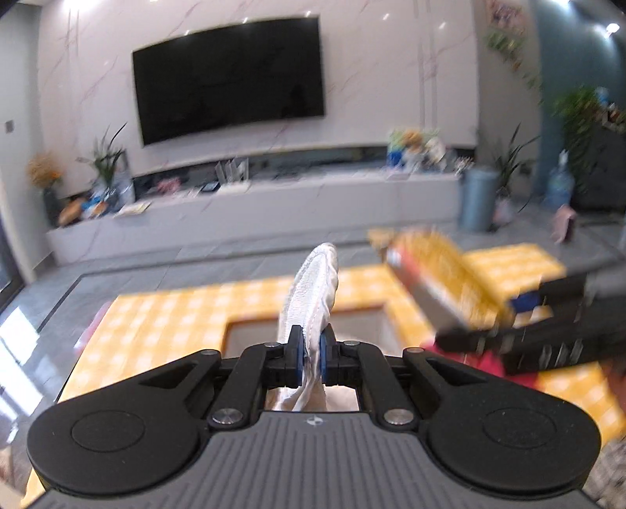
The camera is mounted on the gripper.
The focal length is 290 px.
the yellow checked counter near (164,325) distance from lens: 0.50 m.
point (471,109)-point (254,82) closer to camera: Point (254,82).
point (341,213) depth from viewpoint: 1.76 m.
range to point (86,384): 0.36 m.
